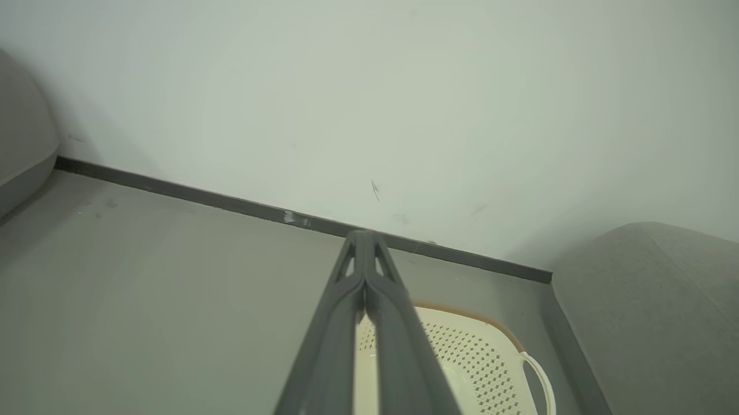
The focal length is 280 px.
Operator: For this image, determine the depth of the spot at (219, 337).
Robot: About 49.0 cm
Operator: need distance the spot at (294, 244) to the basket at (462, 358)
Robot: About 44.0 cm
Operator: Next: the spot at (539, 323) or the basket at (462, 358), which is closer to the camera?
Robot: The basket at (462, 358)
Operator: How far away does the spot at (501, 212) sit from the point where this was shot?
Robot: About 66.6 cm
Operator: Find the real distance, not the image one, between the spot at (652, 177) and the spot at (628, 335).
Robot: About 35.6 cm
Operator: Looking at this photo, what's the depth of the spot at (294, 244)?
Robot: About 69.4 cm
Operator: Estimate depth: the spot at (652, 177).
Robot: About 57.4 cm
